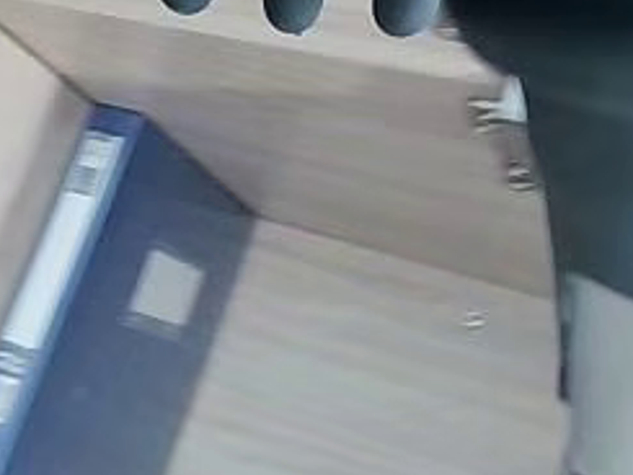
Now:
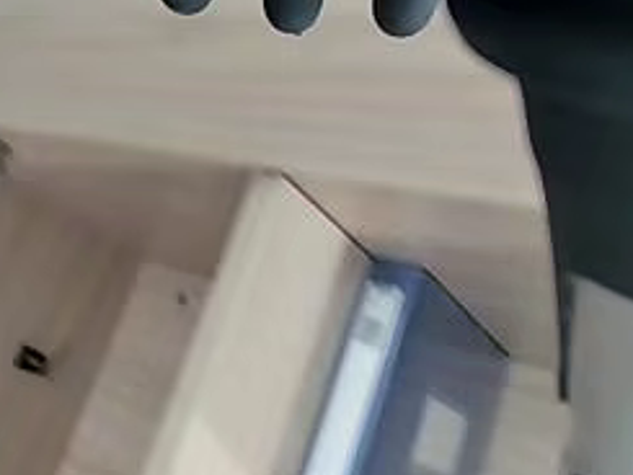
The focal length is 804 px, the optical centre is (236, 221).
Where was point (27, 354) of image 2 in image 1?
out of view
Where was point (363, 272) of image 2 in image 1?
[82, 118]
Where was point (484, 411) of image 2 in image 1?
[223, 267]
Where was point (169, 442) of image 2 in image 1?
out of view
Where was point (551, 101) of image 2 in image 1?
on the gripper
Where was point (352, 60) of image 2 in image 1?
out of view
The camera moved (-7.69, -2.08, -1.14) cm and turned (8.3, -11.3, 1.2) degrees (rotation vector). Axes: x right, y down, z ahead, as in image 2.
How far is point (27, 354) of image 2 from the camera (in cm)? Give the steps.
Match in image 1: out of view, so can't triangulate
Depth ≈ 76.3 cm
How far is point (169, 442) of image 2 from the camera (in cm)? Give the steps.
Match in image 1: out of view, so can't triangulate
Depth ≈ 38.9 cm
